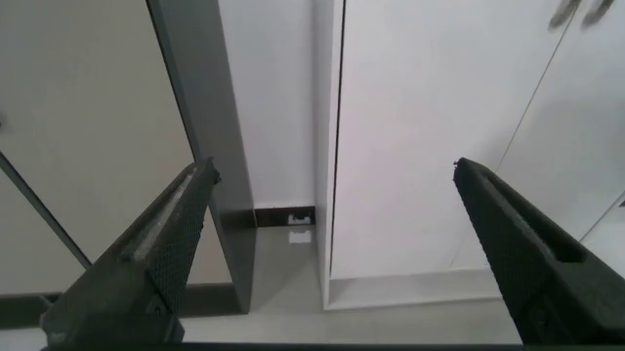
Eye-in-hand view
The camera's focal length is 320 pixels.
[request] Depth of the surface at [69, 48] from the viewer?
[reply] 24.5 cm
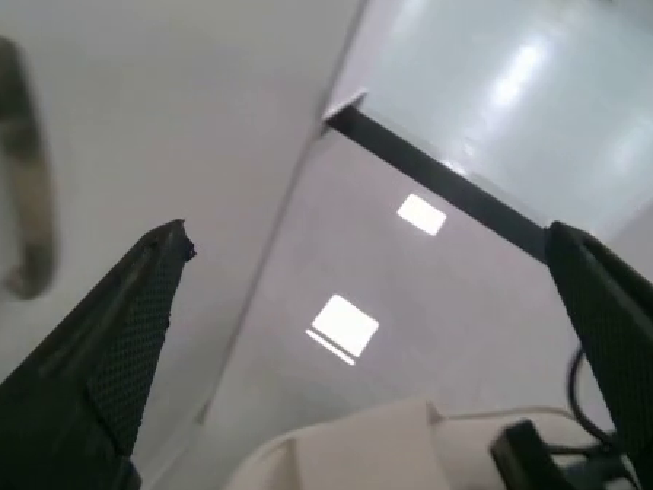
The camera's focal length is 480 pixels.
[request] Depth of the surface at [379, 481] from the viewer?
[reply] 22.7 cm
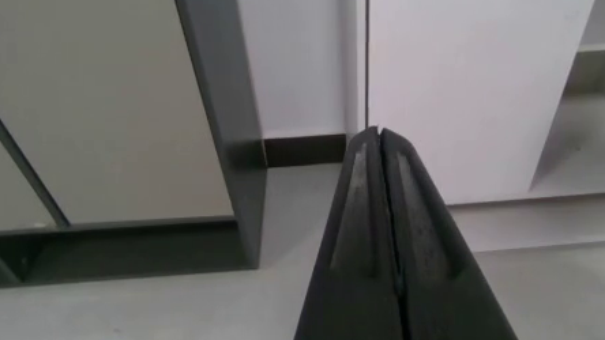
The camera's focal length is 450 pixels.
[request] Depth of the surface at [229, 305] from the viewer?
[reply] 56.0 cm
